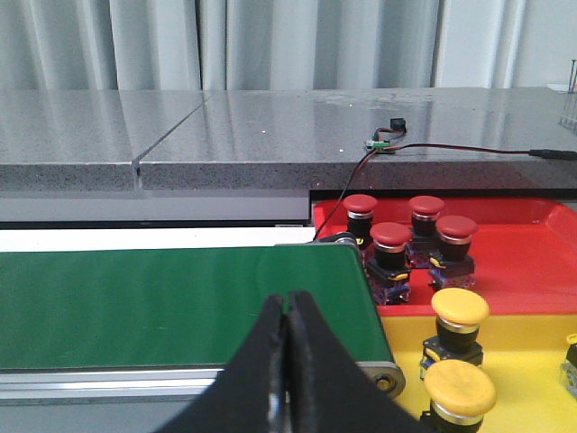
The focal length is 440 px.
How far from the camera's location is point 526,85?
1.173 metres

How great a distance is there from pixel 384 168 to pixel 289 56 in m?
0.760

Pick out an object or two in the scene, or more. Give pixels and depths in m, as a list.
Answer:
- yellow tray (532, 360): 0.366 m
- glossy red tray (532, 262): 0.509 m
- green belt (172, 302): 0.335 m

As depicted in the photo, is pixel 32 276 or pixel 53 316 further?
pixel 32 276

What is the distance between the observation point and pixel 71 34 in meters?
1.214

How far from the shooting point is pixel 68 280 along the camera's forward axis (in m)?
0.364

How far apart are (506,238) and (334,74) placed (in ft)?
2.661

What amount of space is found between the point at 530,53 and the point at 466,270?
949 mm

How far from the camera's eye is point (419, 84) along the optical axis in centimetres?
120.9

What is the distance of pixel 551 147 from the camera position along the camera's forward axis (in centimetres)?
61.0

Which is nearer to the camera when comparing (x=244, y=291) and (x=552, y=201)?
(x=244, y=291)

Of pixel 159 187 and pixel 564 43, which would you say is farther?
pixel 564 43

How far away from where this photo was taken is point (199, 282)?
359 millimetres

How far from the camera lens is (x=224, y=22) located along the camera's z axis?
1161mm

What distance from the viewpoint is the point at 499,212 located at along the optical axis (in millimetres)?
593

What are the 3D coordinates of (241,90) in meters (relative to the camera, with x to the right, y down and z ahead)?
(-0.113, -0.293, 1.128)

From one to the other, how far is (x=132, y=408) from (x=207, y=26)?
1.057 metres

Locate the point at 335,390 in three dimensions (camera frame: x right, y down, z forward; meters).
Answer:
(0.008, 0.030, 0.072)
